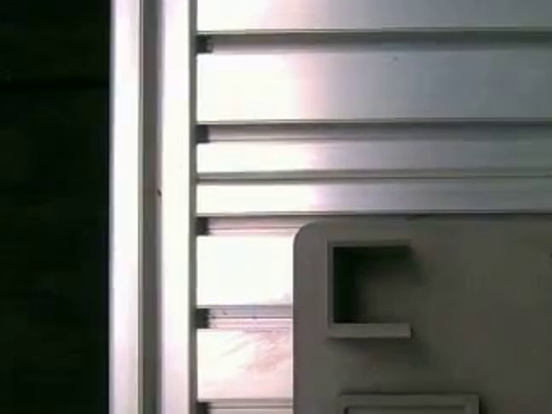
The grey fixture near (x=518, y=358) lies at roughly 0.264m from the camera.
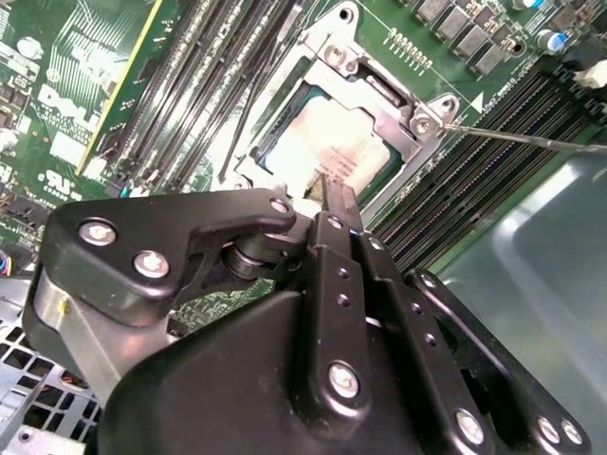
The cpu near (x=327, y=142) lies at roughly 0.160m from the camera.
